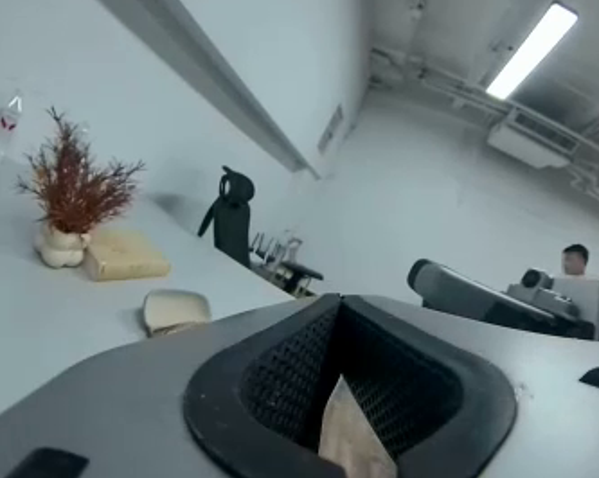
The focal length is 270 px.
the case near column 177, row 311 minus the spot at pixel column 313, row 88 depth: -1.35 meters
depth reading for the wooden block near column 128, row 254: 0.62 meters
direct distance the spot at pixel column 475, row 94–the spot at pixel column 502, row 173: 1.17 meters
